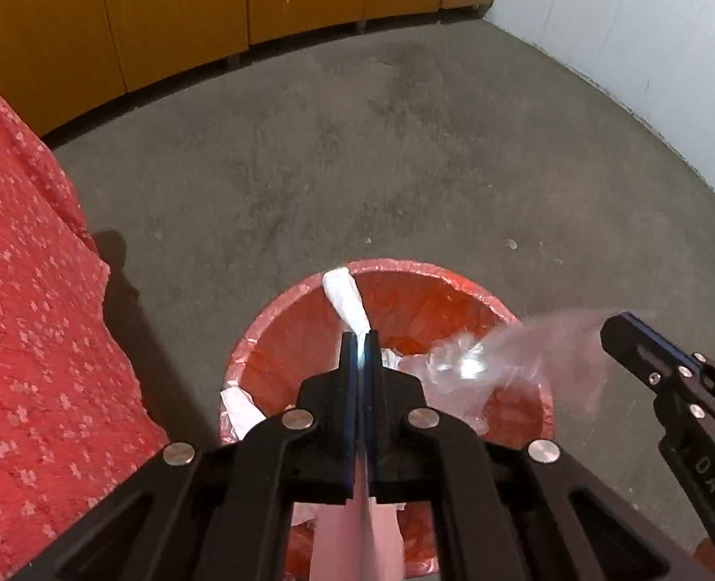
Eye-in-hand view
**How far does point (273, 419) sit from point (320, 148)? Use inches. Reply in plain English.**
Point (273, 419) lies at a distance from point (320, 148) of about 32.1 inches.

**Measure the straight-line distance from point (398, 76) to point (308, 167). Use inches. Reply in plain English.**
Straight-line distance, point (398, 76) to point (308, 167): 19.0 inches.

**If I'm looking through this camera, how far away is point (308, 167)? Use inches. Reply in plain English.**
In this image, the depth of point (308, 167) is roughly 31.0 inches.

